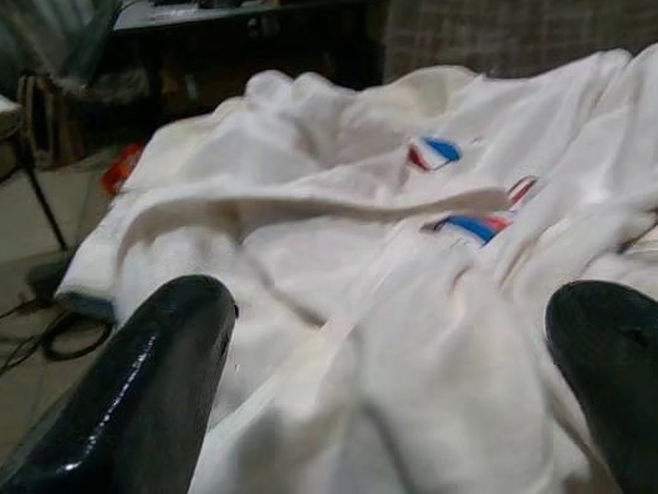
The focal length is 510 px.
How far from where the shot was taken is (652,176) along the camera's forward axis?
0.17m

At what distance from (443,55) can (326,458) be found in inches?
18.78

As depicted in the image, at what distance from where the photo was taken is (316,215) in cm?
23.9

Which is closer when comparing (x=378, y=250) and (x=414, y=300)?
(x=414, y=300)

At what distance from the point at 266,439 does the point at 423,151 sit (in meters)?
0.24

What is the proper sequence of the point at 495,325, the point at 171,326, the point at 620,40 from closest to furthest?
the point at 171,326, the point at 495,325, the point at 620,40

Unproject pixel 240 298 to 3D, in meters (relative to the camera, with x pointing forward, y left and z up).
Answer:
(0.194, 0.034, -0.020)

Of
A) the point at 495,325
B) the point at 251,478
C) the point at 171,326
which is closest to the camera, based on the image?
the point at 171,326

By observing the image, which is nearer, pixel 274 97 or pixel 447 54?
pixel 274 97

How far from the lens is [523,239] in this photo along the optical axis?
0.15 metres

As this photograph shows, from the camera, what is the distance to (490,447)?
3.57 inches

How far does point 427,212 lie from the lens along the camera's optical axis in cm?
25.7

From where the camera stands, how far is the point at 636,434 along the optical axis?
7.4cm

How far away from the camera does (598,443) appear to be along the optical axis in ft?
0.29

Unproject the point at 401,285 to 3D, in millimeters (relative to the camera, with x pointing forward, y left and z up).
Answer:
(133, -19, -10)

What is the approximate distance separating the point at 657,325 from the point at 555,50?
474 mm

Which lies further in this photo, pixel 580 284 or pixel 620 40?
pixel 620 40

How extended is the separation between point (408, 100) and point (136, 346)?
40.4 cm

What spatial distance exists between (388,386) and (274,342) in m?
0.07

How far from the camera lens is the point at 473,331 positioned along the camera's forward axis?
105 millimetres

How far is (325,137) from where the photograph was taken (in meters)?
0.27

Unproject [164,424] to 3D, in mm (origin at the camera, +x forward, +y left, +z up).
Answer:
(71, 23, -25)

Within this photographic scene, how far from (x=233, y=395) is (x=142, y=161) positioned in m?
0.17
